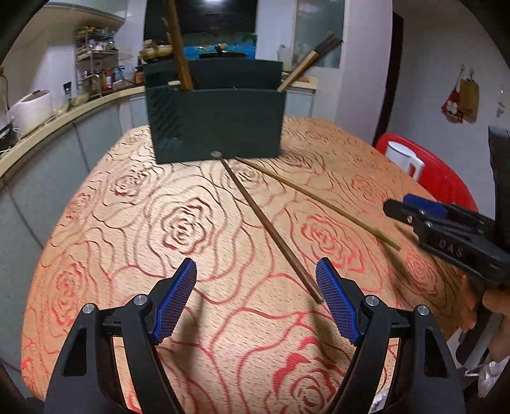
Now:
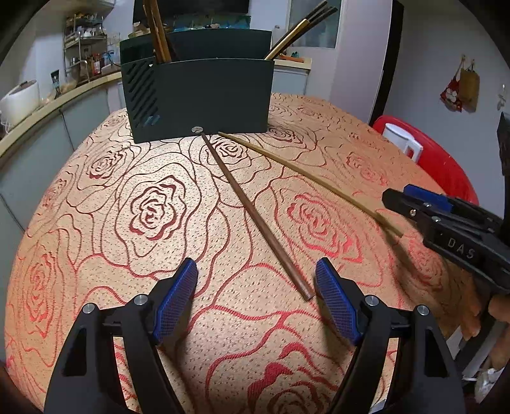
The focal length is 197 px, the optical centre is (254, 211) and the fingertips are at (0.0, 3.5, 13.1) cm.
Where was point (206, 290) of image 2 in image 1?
[237, 295]
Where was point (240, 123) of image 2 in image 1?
[255, 149]
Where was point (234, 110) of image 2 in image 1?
[250, 137]
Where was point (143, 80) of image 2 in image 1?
[167, 106]
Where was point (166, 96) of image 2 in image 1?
[188, 122]
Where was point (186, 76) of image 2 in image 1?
[208, 105]
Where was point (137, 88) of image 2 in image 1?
[161, 113]
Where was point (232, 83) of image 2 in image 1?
[249, 112]
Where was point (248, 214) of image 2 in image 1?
[268, 233]
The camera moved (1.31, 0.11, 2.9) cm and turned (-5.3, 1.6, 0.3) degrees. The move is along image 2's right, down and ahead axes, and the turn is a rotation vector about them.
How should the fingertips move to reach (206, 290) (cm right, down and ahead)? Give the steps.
Match in image 1: (237, 295)
Lens distortion: too large to triangulate
Depth ≈ 11.4 cm
Right of the camera ≈ -3.0 cm
Down from the camera ≈ 4.9 cm
Offset = (right, down, depth) − fingertips = (-3.0, 4.9, 11.4) − (0.0, 3.5, 13.1) = (-3.0, 1.4, -1.7) cm
Between the fingers? maybe
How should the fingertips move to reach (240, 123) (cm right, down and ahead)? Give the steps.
Match in image 1: (255, 149)
Lens distortion: small
Corrected for the turn = (255, 149) rotated by (5.3, -1.6, -0.3) degrees = (249, 128)
Disparity in x = 249 − 240 = 9 px, too small to triangulate
Depth ≈ 26.5 cm
Right of the camera ≈ -2.0 cm
Down from the camera ≈ -12.7 cm
Offset = (right, down, depth) − fingertips = (-2.0, -12.7, 26.5) − (0.0, 3.5, 13.1) = (-2.0, -16.2, 13.4) cm
Between the fingers? no
